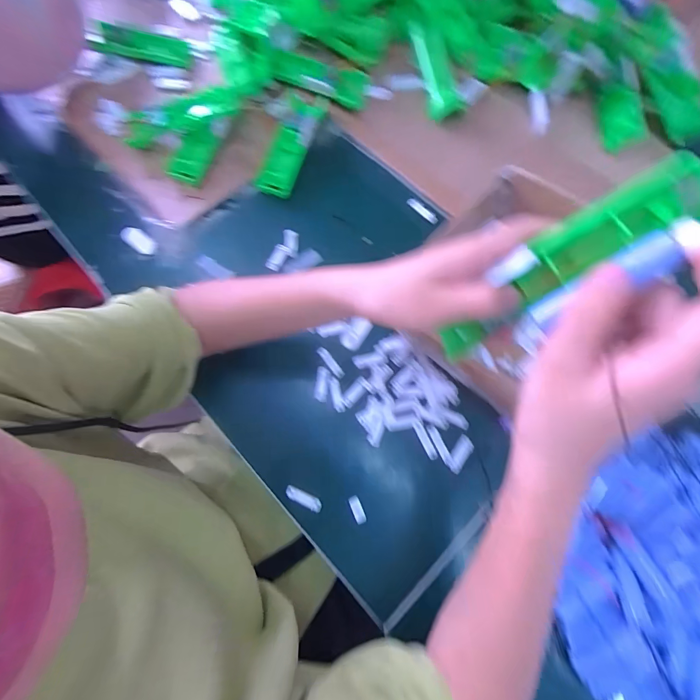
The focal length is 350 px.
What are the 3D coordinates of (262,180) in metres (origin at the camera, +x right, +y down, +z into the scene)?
(-0.120, -0.232, 0.479)

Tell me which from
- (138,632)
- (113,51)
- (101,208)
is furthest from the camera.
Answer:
(113,51)

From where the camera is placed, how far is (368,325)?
0.423 meters

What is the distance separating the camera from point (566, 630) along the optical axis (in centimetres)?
32.0

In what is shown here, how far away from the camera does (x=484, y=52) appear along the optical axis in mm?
547

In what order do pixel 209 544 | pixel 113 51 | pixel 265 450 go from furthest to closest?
pixel 113 51
pixel 265 450
pixel 209 544

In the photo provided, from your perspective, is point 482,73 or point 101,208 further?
point 482,73

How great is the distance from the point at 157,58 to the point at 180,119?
0.582ft

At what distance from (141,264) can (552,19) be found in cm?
69.7

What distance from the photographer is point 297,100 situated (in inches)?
20.62

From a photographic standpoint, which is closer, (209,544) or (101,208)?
(209,544)

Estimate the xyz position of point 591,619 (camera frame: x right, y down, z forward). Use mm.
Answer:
(219, 244, 316)

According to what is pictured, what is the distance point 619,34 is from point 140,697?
35.49 inches

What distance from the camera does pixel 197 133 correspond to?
1.598ft

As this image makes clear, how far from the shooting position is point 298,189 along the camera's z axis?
0.488m

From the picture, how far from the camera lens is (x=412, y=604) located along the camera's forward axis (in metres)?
0.342

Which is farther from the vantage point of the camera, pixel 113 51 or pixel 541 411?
pixel 113 51

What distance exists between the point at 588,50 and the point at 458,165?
21.6 cm

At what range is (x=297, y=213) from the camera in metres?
0.483

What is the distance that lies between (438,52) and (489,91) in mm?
109

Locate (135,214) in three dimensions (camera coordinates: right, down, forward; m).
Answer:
(-0.295, -0.186, 0.479)

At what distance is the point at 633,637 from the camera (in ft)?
1.022

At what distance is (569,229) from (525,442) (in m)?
0.123
